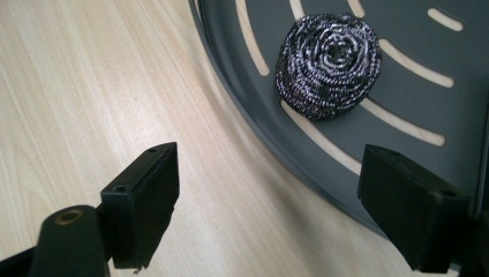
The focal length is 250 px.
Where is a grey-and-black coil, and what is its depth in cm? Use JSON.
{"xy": [329, 65], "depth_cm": 13.7}
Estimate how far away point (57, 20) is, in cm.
20.7
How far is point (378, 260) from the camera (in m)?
0.16
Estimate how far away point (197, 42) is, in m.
0.19
